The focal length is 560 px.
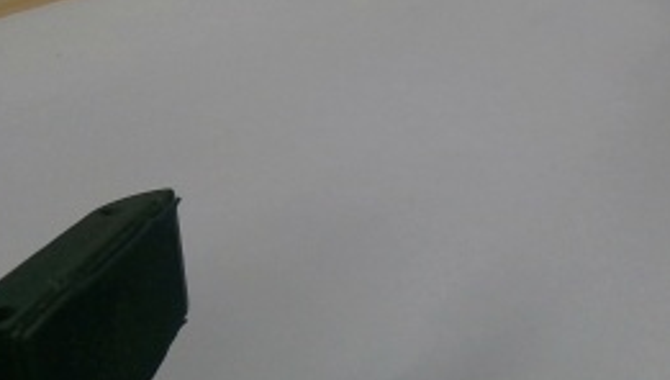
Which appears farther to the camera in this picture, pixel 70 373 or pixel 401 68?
pixel 401 68

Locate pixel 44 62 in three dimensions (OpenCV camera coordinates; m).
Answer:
(-0.147, -0.065, 0.297)

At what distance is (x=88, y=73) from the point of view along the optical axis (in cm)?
28.7

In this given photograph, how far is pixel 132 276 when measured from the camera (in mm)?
79

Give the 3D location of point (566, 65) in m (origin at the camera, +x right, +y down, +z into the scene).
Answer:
(0.116, -0.062, 0.267)

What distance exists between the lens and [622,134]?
22.4 cm

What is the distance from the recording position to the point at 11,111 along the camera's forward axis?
0.27 meters

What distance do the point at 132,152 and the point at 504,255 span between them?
154 mm

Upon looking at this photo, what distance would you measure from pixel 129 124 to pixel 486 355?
7.07 inches

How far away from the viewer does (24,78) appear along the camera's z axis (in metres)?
0.29

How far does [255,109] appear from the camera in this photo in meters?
0.26

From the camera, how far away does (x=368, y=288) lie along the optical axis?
0.18m

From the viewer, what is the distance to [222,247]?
0.638ft

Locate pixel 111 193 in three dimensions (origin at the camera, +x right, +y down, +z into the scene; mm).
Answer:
(-83, 1, 219)

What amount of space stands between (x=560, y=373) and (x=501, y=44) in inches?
7.38

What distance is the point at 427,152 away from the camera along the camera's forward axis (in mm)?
224

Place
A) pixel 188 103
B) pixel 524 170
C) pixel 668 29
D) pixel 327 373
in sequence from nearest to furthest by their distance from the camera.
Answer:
pixel 327 373, pixel 524 170, pixel 188 103, pixel 668 29

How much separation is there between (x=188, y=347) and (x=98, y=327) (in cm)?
10.0

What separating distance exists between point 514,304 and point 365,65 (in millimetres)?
153

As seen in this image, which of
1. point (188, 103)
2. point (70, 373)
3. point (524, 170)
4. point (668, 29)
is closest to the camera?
point (70, 373)

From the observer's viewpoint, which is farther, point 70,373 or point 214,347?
point 214,347

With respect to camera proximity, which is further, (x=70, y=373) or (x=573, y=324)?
(x=573, y=324)
